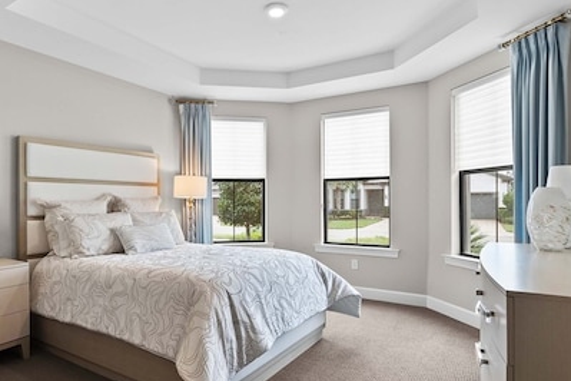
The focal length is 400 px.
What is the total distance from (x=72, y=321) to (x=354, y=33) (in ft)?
11.4

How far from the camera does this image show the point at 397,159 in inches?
196

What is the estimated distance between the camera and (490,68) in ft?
12.9

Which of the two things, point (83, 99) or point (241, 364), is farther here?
point (83, 99)

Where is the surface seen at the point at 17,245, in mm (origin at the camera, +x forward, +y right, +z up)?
(3227, -2346, -482)

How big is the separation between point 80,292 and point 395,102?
3998mm

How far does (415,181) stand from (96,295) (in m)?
3.69

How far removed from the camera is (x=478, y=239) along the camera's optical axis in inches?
166

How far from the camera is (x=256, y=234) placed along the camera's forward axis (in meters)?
5.49

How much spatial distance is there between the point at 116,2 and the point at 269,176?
2935mm

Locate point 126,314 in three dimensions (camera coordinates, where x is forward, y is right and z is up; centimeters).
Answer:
(238, -101, -78)

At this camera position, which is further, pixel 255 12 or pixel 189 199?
pixel 189 199

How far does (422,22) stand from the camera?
376 cm

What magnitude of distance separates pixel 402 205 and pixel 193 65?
9.65 feet

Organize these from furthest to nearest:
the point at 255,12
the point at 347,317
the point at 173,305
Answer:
the point at 347,317 → the point at 255,12 → the point at 173,305

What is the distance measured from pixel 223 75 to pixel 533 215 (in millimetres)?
3498

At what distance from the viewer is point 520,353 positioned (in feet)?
4.40

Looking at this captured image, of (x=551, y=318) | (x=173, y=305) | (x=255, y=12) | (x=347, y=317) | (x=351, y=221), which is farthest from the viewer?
(x=351, y=221)

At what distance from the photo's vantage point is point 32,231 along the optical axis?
3.27 meters

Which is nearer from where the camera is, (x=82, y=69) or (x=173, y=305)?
(x=173, y=305)

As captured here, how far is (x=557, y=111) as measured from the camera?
9.80 ft

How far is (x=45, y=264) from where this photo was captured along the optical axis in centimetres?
300

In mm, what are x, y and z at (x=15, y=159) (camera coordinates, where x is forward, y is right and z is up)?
(3274, -2380, 269)
